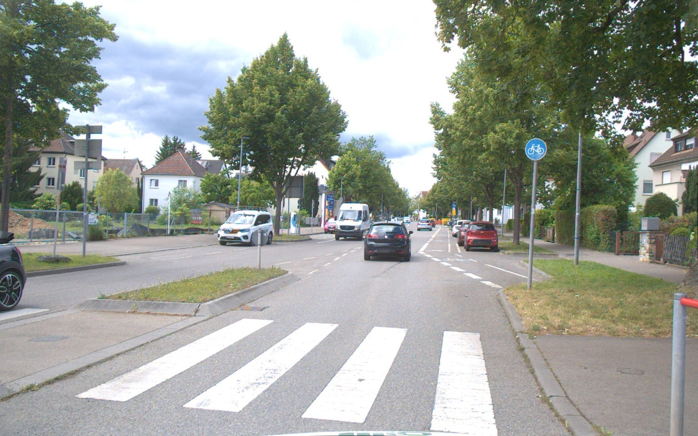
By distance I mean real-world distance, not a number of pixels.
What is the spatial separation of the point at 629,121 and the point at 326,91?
25.3 m

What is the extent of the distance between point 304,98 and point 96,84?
2151 centimetres

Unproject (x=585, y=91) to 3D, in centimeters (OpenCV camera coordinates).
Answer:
(524, -268, 1335)

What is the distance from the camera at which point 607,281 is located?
1305 cm

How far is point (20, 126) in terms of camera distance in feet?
53.1

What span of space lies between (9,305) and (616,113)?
569 inches

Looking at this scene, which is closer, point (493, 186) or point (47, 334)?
point (47, 334)

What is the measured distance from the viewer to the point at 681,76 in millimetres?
13190

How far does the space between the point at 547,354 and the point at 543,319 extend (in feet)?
6.12

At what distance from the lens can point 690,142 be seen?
50.3 m

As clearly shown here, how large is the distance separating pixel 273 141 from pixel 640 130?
948 inches

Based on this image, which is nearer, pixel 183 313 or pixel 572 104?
pixel 183 313

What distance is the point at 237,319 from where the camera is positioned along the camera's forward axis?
8.73 meters

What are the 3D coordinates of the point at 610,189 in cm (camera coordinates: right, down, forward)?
(1444, -134, 3307)

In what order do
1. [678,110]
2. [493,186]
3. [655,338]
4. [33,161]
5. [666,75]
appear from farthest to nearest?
[33,161] → [493,186] → [678,110] → [666,75] → [655,338]

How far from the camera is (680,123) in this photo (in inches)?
572

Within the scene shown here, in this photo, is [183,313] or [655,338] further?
[183,313]

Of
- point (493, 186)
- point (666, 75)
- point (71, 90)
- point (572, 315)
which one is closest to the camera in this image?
point (572, 315)

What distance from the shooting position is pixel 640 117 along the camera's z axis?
1553 centimetres

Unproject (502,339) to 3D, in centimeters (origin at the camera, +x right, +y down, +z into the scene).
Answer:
(194, 156, 769)

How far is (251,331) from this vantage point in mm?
7874

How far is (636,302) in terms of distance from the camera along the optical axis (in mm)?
9419

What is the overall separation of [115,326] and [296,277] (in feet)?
21.3
